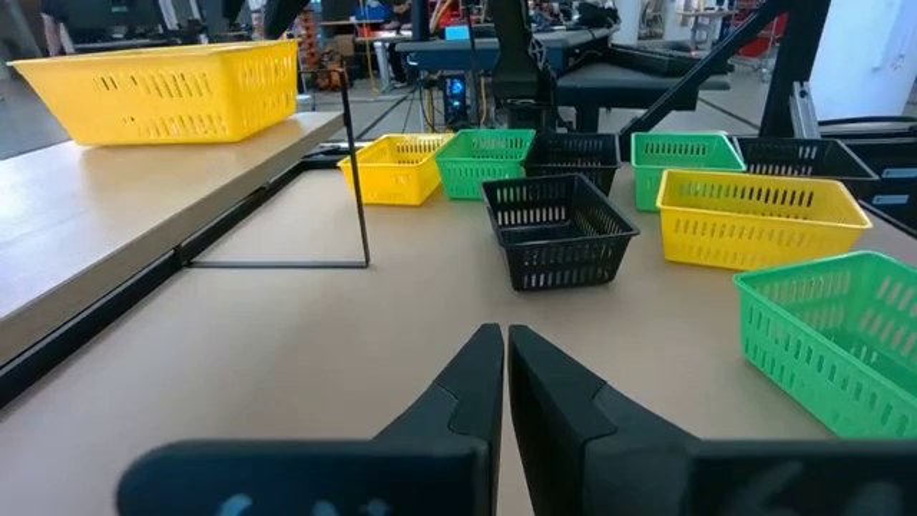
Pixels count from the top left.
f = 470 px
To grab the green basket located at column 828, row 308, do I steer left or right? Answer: Right
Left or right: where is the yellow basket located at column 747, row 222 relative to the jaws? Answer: Right
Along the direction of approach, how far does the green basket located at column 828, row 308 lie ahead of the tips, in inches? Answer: 7.5 inches
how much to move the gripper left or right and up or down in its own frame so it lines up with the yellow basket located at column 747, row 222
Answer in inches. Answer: 8.8 inches right and 1.7 inches down
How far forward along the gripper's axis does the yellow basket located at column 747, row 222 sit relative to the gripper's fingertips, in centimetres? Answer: 27.3 centimetres
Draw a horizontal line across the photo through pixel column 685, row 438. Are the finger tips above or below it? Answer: Above
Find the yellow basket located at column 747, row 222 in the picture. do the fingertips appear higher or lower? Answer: Lower
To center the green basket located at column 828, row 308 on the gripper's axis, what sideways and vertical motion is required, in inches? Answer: 9.5 inches right and 3.3 inches down
